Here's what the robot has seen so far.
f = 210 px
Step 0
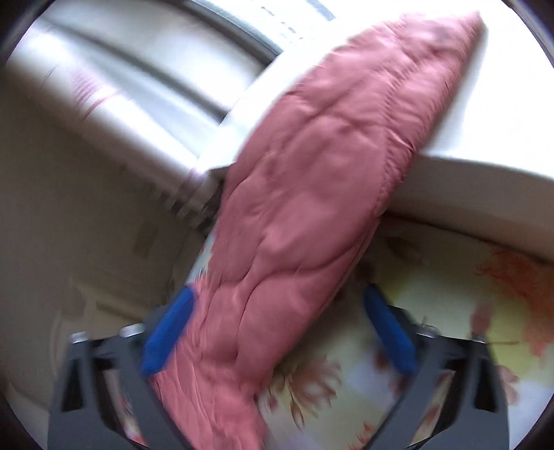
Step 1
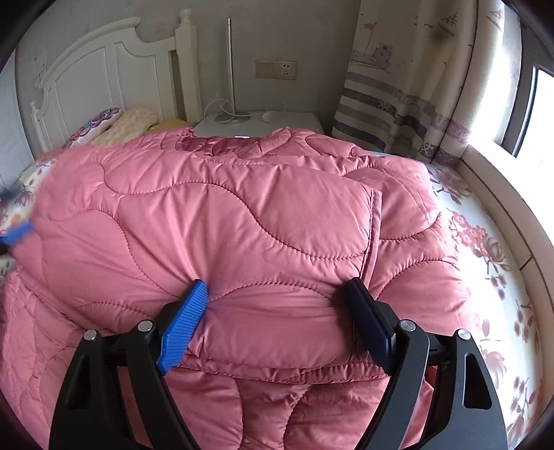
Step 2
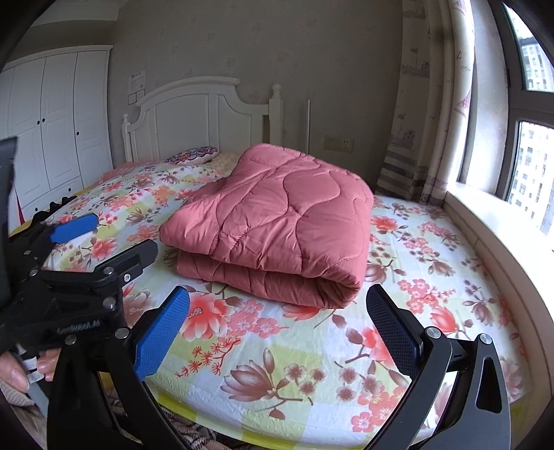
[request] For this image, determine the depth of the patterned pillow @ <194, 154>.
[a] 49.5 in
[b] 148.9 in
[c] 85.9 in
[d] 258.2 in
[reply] [a] 49.5 in
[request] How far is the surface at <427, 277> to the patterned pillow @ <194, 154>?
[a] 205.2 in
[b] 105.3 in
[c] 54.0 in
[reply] [c] 54.0 in
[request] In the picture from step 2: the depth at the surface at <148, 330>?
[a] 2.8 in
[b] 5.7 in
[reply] [a] 2.8 in
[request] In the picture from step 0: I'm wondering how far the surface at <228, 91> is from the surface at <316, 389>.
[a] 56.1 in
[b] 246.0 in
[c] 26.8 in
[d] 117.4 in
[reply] [c] 26.8 in
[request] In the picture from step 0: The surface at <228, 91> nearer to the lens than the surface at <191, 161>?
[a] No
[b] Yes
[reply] [a] No
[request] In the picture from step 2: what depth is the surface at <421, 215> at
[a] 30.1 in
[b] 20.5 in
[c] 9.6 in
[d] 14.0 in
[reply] [b] 20.5 in
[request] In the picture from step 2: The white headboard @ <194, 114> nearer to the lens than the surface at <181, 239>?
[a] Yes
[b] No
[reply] [b] No
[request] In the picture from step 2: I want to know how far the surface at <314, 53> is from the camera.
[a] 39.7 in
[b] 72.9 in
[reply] [a] 39.7 in
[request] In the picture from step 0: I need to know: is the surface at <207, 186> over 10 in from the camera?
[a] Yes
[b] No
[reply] [a] Yes
